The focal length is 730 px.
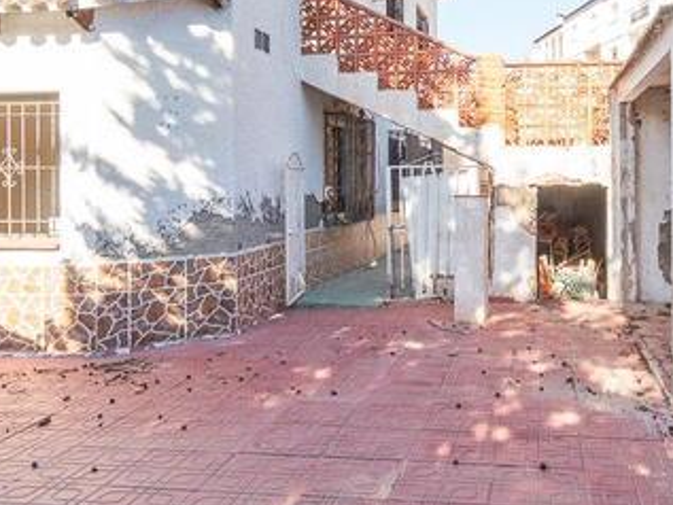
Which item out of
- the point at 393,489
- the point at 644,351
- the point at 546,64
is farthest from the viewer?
the point at 546,64

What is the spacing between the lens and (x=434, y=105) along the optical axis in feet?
37.6

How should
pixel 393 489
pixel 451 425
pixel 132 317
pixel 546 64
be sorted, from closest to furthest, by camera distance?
pixel 393 489 → pixel 451 425 → pixel 132 317 → pixel 546 64

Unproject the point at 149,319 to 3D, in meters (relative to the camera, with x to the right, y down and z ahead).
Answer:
(-2.10, 0.74, 9.45)

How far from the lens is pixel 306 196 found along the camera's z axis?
39.6ft

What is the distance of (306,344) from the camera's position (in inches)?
361

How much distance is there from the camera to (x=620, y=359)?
7789mm

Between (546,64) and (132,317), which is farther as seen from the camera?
(546,64)

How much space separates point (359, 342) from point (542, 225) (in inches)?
203

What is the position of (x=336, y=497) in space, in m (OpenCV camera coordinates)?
(0.06, 1.57, 5.06)

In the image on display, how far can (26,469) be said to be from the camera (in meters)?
6.05

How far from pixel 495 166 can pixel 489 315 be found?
243 centimetres

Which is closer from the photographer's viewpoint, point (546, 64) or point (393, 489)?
point (393, 489)

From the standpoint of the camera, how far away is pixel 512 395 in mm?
6819

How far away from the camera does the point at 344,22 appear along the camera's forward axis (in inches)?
450

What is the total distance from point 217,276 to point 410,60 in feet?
15.0

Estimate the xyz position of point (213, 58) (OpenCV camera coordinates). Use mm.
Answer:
(-1418, -2397, 9154)

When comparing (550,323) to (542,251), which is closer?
(550,323)

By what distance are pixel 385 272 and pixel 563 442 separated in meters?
8.27

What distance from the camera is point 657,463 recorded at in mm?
5130

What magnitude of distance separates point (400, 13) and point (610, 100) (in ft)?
27.0

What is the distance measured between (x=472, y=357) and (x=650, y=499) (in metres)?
3.69

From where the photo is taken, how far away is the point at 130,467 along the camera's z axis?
591 centimetres
